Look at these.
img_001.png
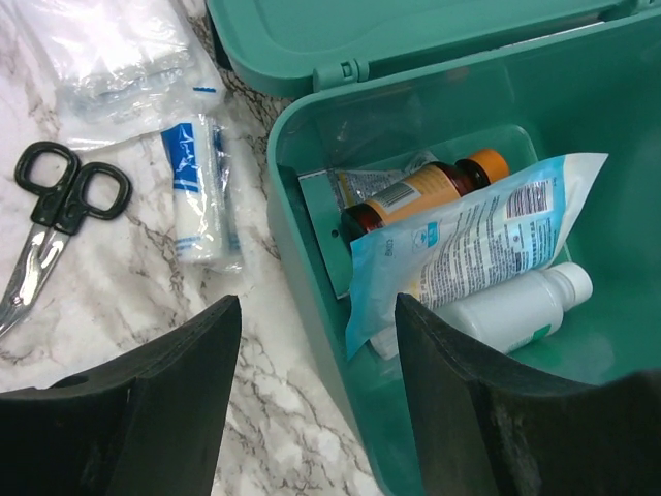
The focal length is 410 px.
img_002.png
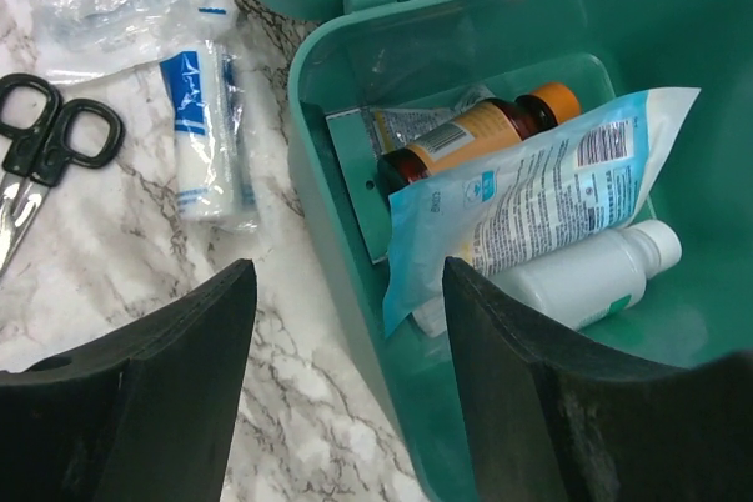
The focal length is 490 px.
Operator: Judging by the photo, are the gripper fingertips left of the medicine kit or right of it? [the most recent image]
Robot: Left.
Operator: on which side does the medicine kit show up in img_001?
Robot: Right.
